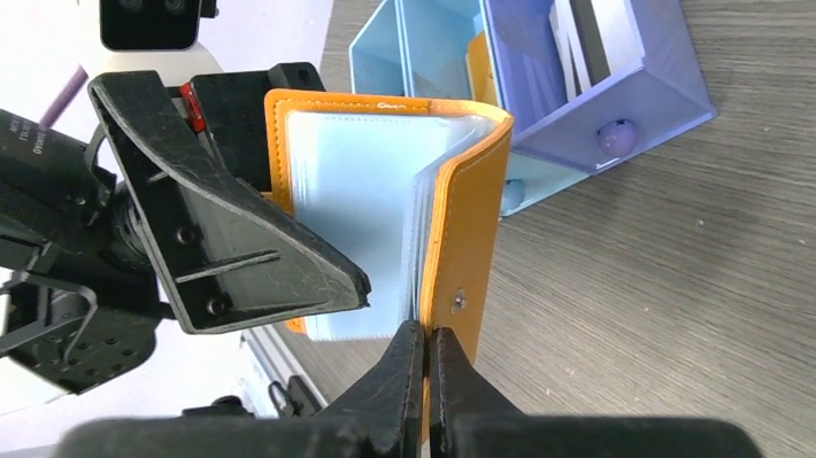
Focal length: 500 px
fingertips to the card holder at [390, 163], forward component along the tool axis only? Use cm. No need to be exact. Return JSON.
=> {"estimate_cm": 4}
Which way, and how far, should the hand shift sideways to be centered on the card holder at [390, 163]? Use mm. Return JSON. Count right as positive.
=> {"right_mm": -12}
